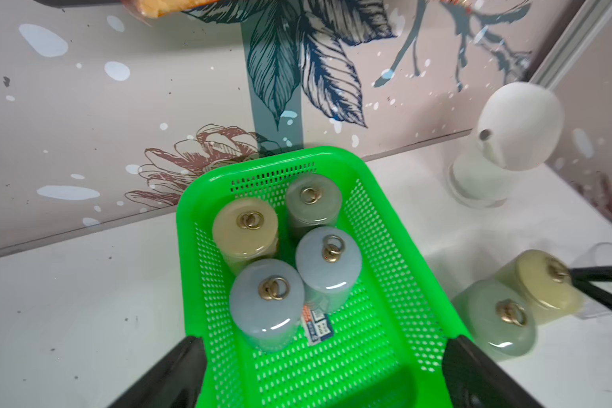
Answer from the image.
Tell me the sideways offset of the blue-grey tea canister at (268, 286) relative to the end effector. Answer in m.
Left: 0.060 m
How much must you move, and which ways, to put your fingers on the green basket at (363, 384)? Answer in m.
Right: 0.046 m / down: 0.248 m / forward: 0.128 m
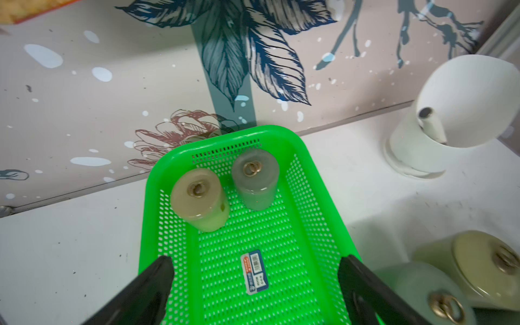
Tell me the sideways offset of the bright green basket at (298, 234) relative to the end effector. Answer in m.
Right: 0.074 m
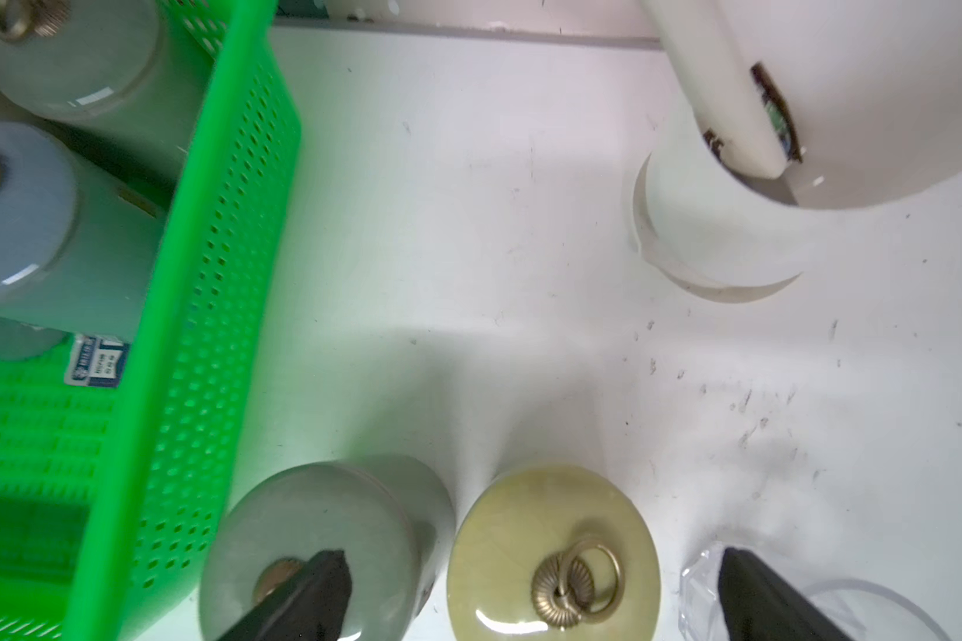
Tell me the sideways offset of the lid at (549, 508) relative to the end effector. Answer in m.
Right: 0.006 m
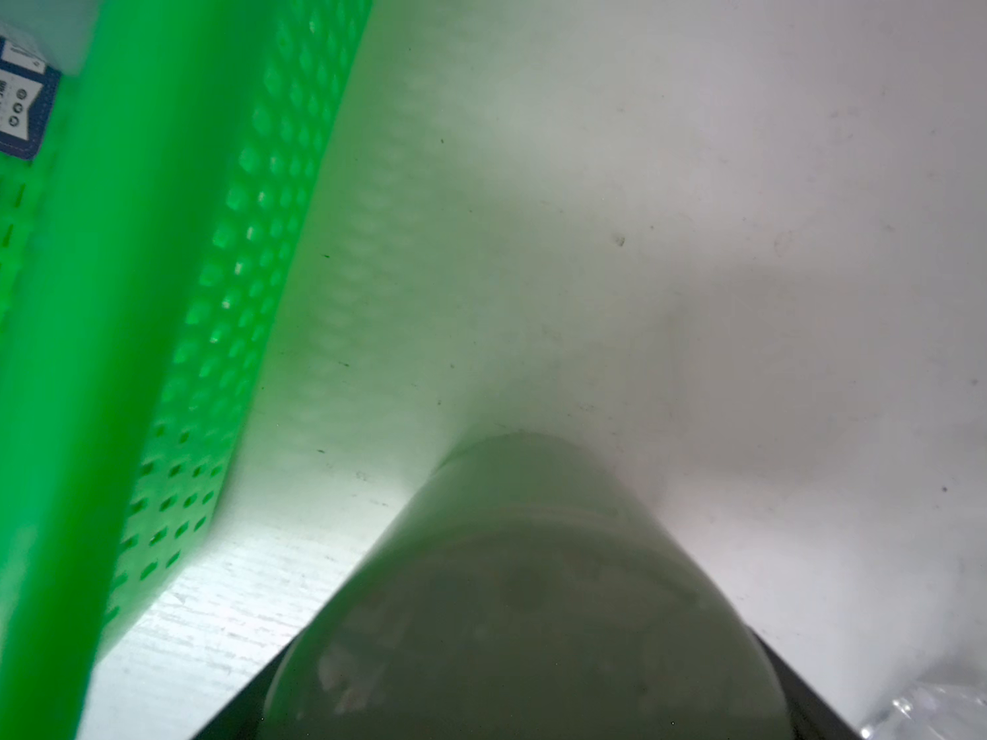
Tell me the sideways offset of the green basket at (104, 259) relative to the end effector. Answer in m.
Left: 0.042 m
